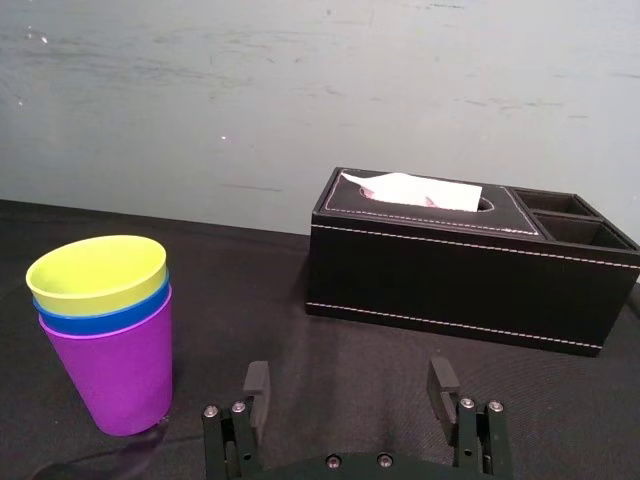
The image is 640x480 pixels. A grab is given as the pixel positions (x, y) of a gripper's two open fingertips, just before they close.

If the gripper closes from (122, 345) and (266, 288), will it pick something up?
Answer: No

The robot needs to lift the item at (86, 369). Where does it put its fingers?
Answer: [[15, 335], [190, 290]]

